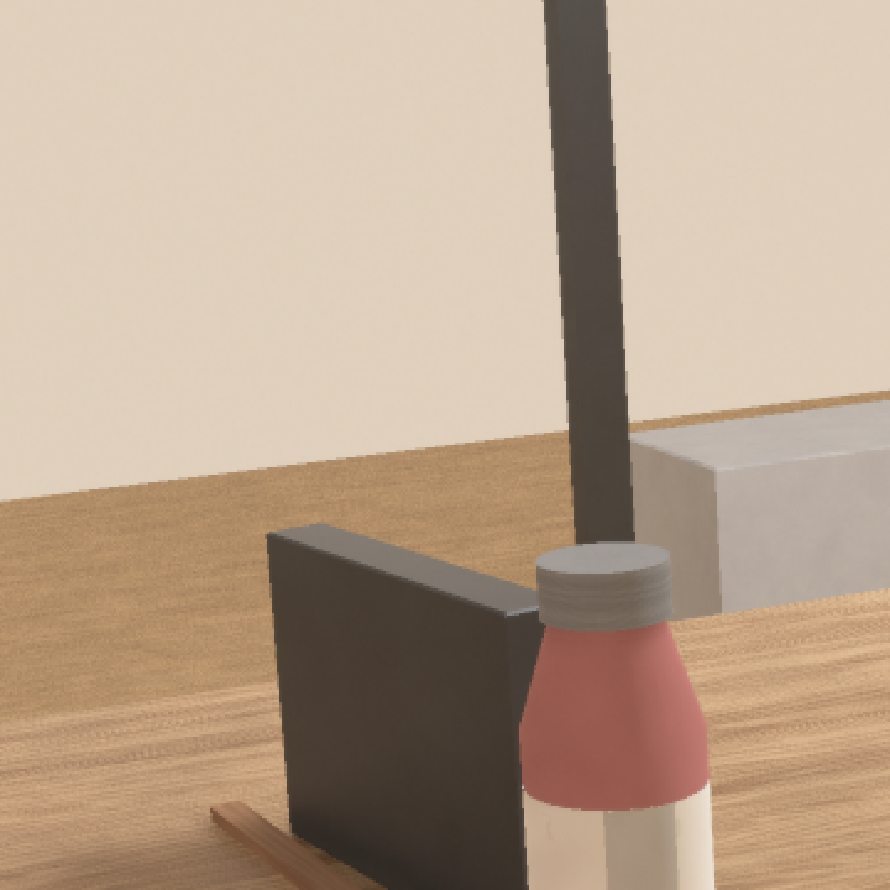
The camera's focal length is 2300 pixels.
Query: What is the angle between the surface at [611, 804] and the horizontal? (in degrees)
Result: 89°
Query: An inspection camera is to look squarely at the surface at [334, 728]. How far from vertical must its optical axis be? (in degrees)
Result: 90°
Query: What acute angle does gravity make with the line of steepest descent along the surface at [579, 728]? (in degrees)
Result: 18°
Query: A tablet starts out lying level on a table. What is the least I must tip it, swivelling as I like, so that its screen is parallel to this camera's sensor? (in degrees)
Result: 80°
